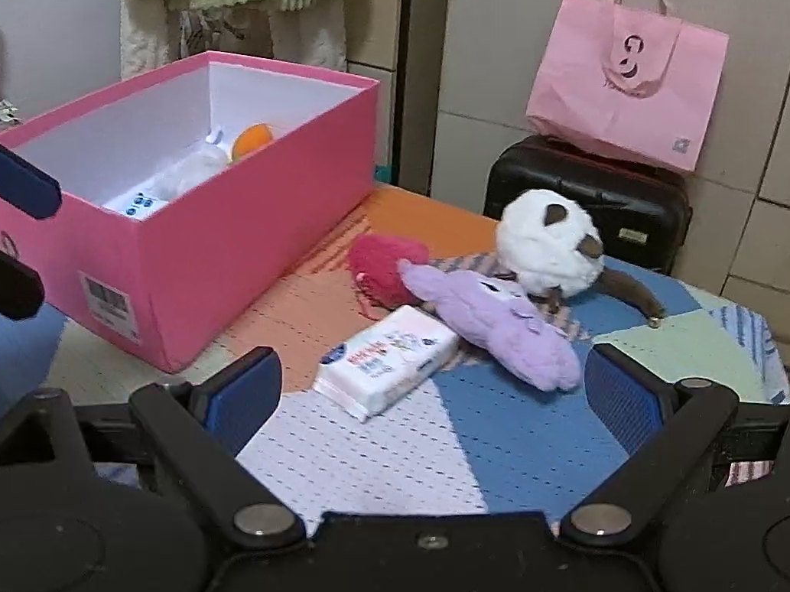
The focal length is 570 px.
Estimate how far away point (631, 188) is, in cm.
93.0
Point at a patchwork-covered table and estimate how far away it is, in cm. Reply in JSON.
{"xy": [503, 447], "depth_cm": 30.0}
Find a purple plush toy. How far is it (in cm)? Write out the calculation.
Location: (503, 320)
Opposite edges: (474, 345), (512, 293)
Span in pixels = sqrt((512 - 474)^2 + (345 - 293)^2) = 64 px
Physical span: about 4.0 cm
Distance from the camera = focal length * physical span / span in pixels = 570 * 4.0 / 64 = 35.6 cm
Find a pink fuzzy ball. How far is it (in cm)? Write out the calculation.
Location: (377, 267)
Opposite edges: (370, 300), (395, 236)
Span in pixels = sqrt((395 - 370)^2 + (300 - 236)^2) = 69 px
Physical span: about 4.9 cm
Distance from the camera = focal length * physical span / span in pixels = 570 * 4.9 / 69 = 40.5 cm
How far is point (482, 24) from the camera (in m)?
1.111
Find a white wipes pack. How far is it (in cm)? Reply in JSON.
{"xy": [387, 360], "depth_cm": 32.4}
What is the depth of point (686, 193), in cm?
100.1
